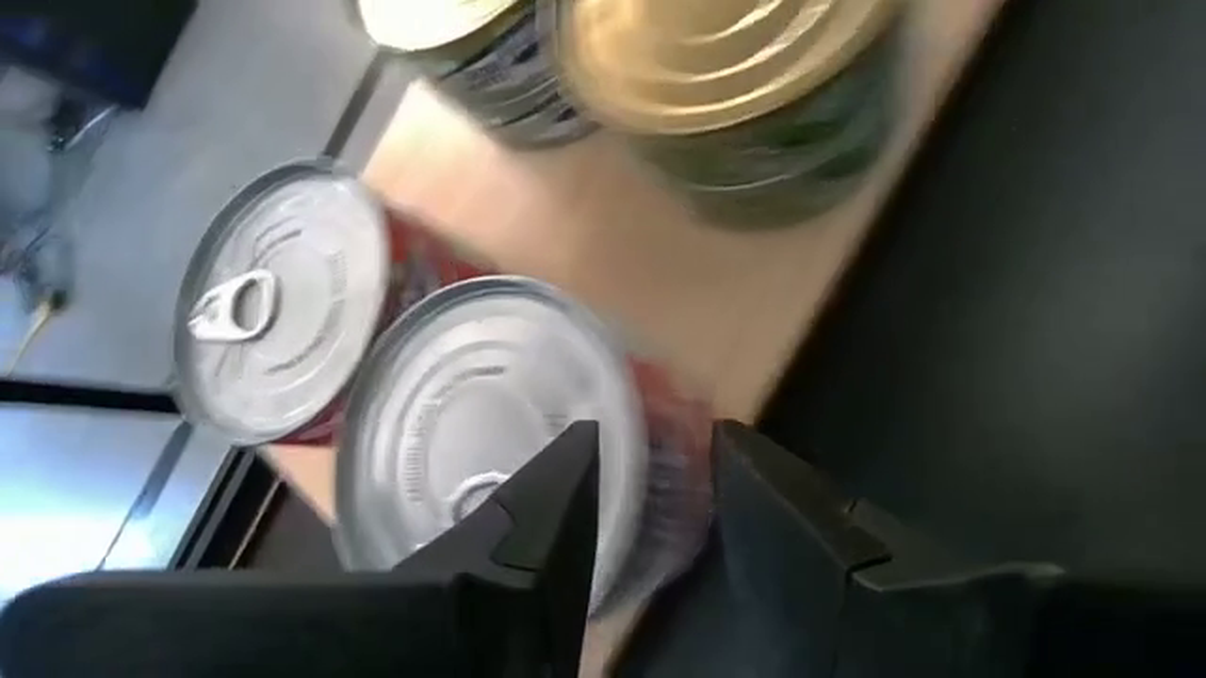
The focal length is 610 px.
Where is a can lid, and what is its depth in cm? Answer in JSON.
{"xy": [287, 279], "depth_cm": 17.2}
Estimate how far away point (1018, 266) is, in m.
0.19
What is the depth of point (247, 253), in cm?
18.1
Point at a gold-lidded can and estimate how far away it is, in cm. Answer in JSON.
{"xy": [743, 87], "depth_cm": 12.5}
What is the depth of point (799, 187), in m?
0.16
